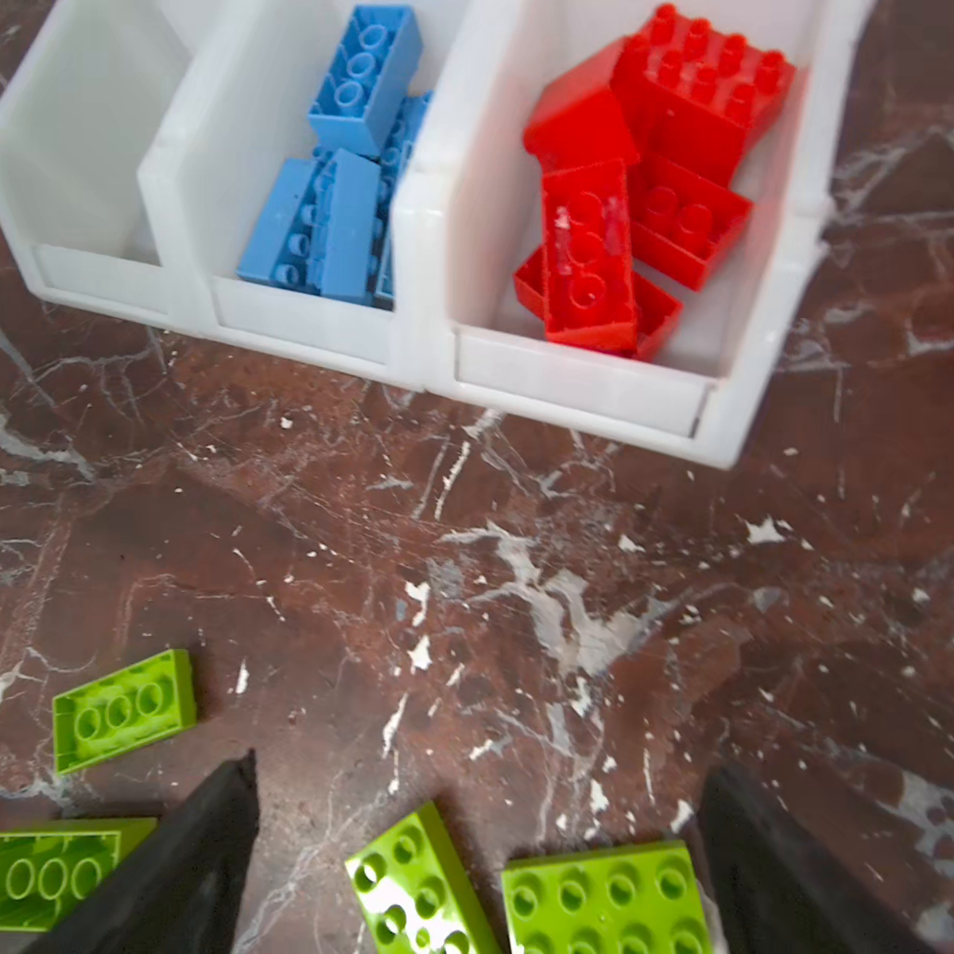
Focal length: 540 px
Sliding the green lego @ 48,862 over to the green brick @ 127,710 would move it in the image in this vertical direction: up.
To reach the horizontal middle of the picture, the green brick @ 127,710 must slide right.
